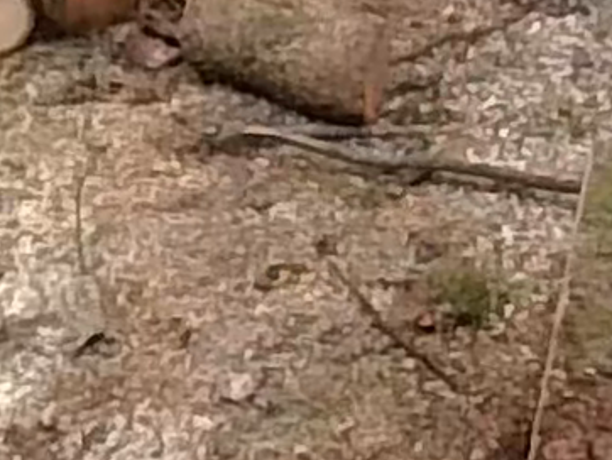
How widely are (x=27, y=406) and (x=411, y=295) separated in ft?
1.160

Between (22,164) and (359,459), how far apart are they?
54.1 centimetres

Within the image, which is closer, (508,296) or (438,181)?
(508,296)

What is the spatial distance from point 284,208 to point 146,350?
210 millimetres

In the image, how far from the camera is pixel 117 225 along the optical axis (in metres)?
1.221

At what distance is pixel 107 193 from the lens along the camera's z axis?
1249 millimetres

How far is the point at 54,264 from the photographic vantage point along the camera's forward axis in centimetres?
119.5

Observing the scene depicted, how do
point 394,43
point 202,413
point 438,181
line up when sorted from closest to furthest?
point 202,413
point 438,181
point 394,43

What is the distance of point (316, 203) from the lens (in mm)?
1195

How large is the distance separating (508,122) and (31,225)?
0.508m

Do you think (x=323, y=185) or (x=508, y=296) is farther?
(x=323, y=185)

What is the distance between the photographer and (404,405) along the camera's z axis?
3.308 feet

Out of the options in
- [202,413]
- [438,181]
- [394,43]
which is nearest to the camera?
[202,413]

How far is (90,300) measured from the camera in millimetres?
1156

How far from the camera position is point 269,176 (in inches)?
48.79

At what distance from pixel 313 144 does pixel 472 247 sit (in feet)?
0.744

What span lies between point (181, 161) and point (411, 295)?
326 millimetres

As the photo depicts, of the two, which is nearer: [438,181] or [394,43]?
[438,181]

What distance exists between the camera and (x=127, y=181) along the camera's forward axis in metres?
1.259

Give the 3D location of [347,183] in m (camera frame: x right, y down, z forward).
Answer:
(0.042, -0.047, 1.208)

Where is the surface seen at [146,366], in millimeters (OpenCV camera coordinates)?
(-143, 123, 1081)

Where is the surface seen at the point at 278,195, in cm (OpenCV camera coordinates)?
(-2.8, -3.5, 121.6)

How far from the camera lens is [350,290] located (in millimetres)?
1106
